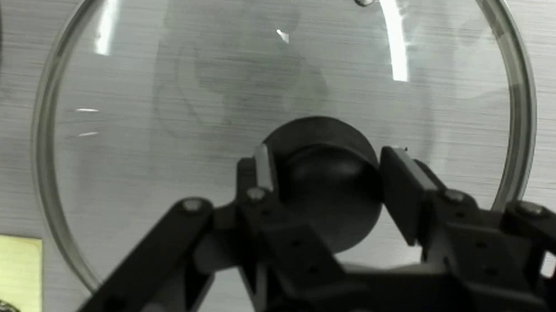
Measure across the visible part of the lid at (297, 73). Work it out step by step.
True size ≈ 23.0 cm
Edge pixels: (34, 126), (516, 30)
Size in pixels = √((516 − 34)² + (126 − 30)²) = 491 px
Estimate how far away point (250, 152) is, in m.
0.296
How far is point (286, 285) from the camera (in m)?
0.086
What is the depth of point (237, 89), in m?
0.282
